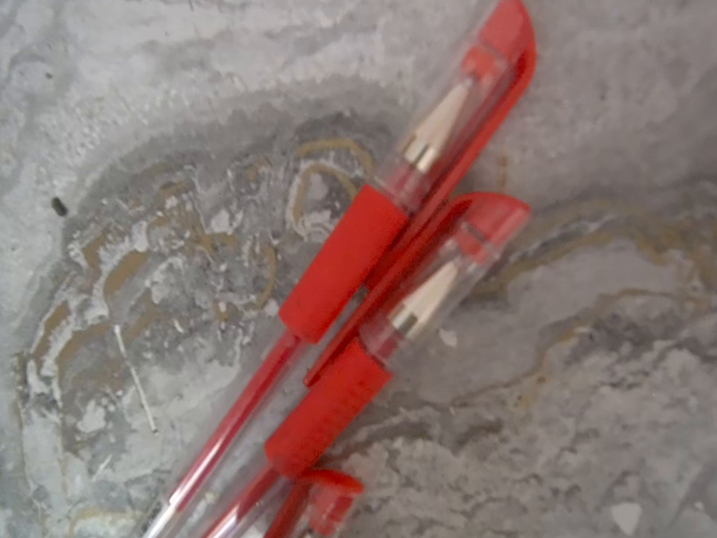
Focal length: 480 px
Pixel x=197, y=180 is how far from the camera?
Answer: 10.3 centimetres
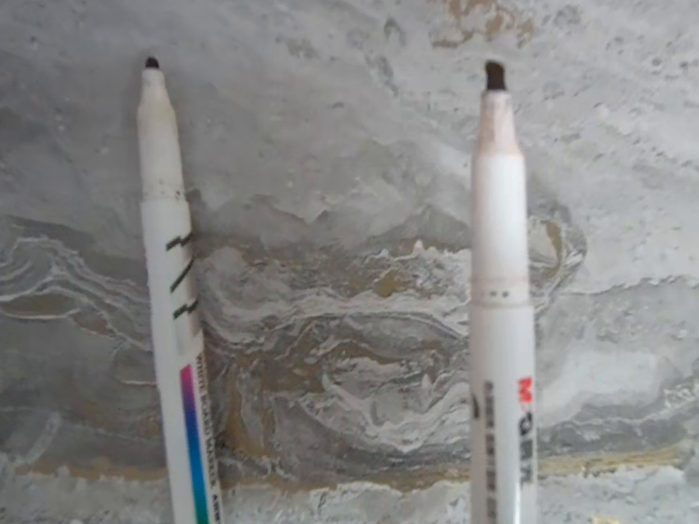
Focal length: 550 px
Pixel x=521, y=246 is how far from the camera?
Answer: 8.0 centimetres
